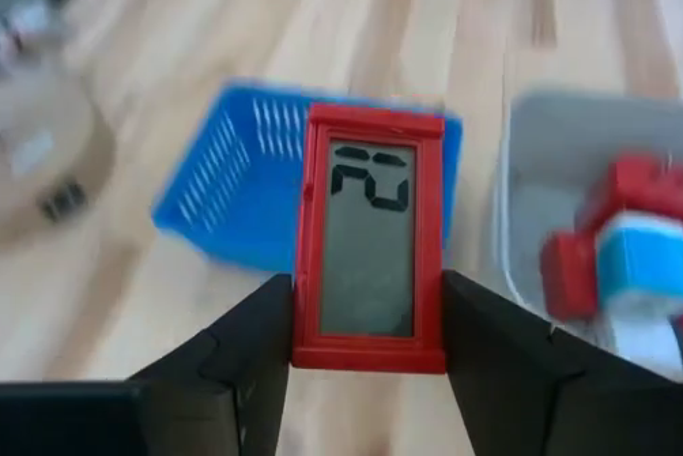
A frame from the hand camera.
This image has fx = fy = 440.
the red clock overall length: 2.4 inches
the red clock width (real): 1.3 inches
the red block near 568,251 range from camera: 9.4 inches
